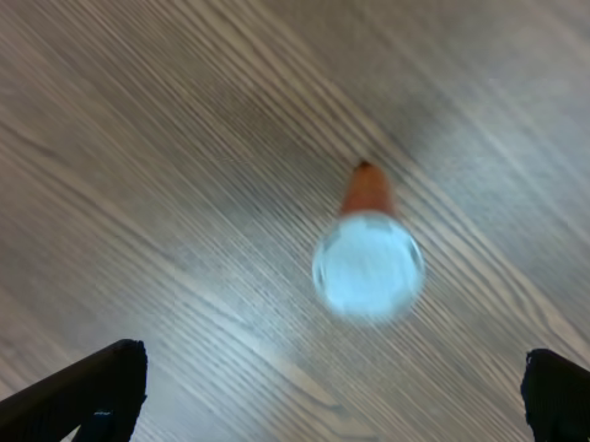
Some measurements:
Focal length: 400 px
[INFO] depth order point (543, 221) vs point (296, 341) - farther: point (296, 341)
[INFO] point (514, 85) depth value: 9 in
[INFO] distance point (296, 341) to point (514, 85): 9 in
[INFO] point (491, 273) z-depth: 10 in
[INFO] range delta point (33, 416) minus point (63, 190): -9 in
